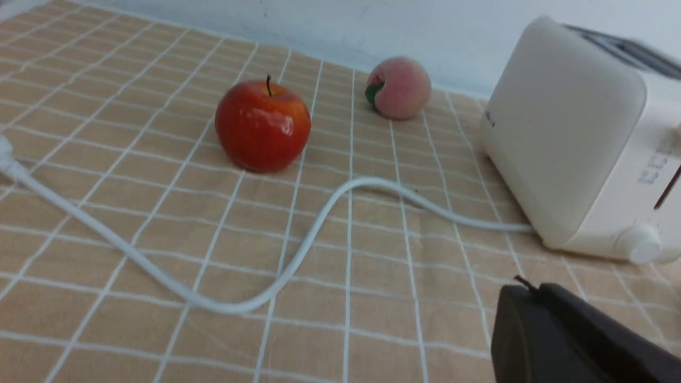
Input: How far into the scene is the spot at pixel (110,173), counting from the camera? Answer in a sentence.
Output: The spot at pixel (110,173) is at a depth of 14.7 inches.
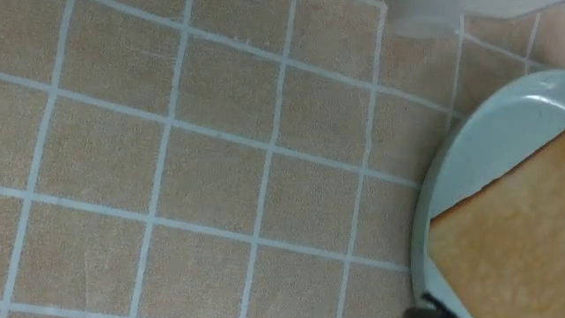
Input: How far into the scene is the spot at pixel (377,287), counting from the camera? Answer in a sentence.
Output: The spot at pixel (377,287) is at a depth of 14.2 inches.
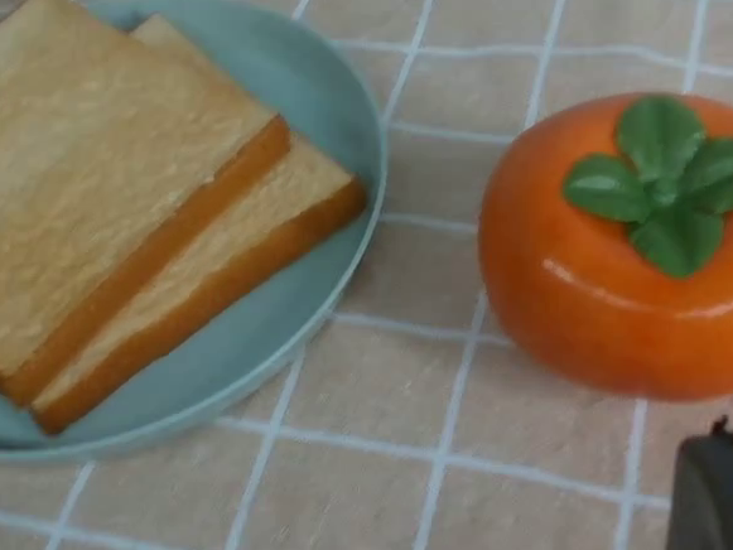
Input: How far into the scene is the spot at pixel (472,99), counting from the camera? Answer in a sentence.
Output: The spot at pixel (472,99) is at a depth of 15.4 inches.
